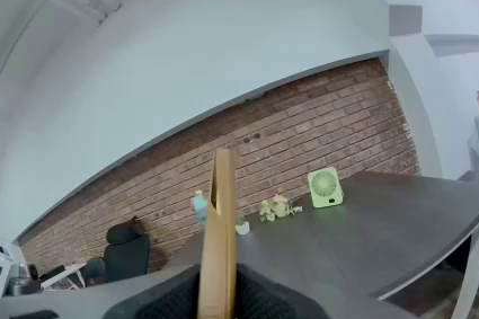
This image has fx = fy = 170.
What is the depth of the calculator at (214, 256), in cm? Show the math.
True span ≈ 1.9 cm
Endpoints: (202, 256), (236, 257)
Apparent span = √((236 - 202)² + (257 - 256)²) = 34 px
Depth = focal length · true span / apparent span = 170 · 1.9 / 34 = 9.5 cm
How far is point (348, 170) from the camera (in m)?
0.928
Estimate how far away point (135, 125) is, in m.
1.010
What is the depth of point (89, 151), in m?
1.111
